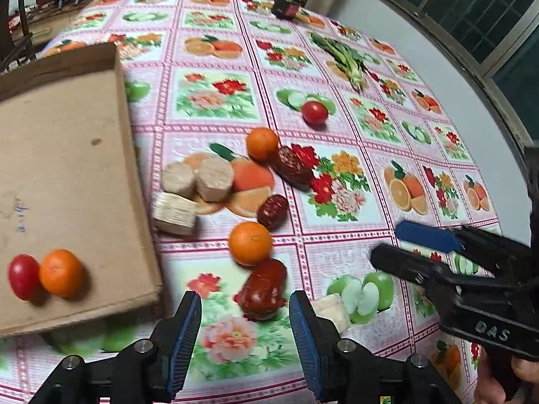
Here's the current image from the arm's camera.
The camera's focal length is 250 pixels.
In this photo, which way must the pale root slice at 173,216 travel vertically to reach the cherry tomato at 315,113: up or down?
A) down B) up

B)

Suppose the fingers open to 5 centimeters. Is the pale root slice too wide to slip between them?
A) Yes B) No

B)

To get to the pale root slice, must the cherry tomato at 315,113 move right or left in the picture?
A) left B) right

A)

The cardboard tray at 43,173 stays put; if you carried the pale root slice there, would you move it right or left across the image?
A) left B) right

A)

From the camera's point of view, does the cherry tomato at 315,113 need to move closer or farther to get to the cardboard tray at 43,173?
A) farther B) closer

B)

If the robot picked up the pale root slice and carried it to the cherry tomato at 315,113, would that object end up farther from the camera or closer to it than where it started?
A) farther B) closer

A)

